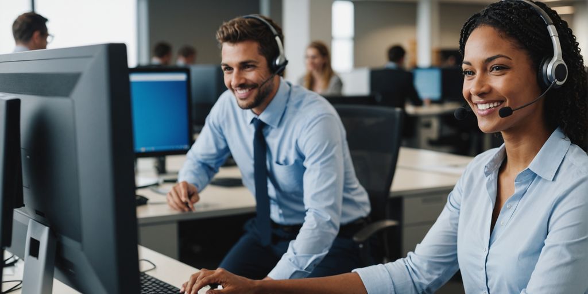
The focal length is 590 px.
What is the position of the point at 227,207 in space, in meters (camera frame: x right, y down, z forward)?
(-0.23, 0.21, 2.01)

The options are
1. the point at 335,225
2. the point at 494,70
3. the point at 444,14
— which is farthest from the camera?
the point at 444,14

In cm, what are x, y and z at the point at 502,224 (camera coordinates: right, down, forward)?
(40, 15, 113)

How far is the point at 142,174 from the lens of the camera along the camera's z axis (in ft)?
8.52

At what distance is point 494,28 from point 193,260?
2242mm

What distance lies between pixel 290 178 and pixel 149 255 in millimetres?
530

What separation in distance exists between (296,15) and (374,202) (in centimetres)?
477

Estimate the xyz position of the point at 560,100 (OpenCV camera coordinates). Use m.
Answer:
(0.49, -0.09, 1.09)

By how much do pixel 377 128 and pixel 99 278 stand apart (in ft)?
4.90

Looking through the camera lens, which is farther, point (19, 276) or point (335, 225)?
point (335, 225)

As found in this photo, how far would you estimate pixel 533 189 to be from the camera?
3.54 ft

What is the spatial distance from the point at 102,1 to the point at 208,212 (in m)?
6.94

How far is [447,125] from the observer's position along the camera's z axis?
6.96 metres

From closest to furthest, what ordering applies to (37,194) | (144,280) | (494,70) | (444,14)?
(37,194) < (494,70) < (144,280) < (444,14)

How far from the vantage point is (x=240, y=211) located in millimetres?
2035

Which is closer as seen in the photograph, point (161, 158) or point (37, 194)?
point (37, 194)

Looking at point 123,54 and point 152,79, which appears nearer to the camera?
point 123,54

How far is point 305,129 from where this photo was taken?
5.87ft

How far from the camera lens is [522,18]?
1.07 metres

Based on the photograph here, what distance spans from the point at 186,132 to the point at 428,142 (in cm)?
434

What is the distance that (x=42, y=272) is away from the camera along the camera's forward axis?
34.2 inches

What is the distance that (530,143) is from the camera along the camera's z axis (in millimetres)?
1118

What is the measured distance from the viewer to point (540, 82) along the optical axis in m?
1.06
